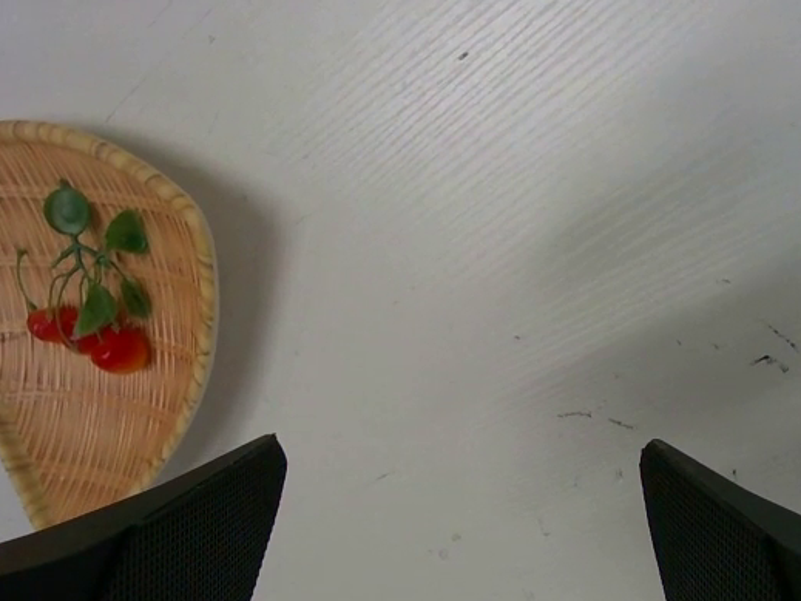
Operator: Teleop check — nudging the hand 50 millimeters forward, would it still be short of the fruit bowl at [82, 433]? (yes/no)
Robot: Yes
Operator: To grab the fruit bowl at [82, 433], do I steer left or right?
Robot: Left
